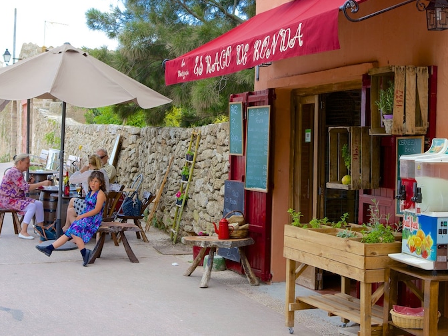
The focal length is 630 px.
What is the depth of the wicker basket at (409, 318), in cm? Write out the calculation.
Opposite edges: (391, 319), (424, 317)
Actual size ≈ 23.4 cm
Size in the image = √((424 − 391)² + (319 − 317)²) = 33 px
Distance from the camera = focal length × actual size / size in the image = 630 × 23.4 / 33 = 446.7 cm
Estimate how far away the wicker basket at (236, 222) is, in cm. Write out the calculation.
Opposite edges: (236, 210), (236, 238)
Actual size ≈ 33.5 cm
Size in the image = 238 − 210 = 28 px
Distance from the camera = focal length × actual size / size in the image = 630 × 33.5 / 28 = 753.8 cm
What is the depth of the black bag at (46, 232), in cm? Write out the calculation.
Opposite edges: (34, 232), (56, 232)
Actual size ≈ 32.5 cm
Size in the image = 56 − 34 = 22 px
Distance from the camera = focal length × actual size / size in the image = 630 × 32.5 / 22 = 930.7 cm
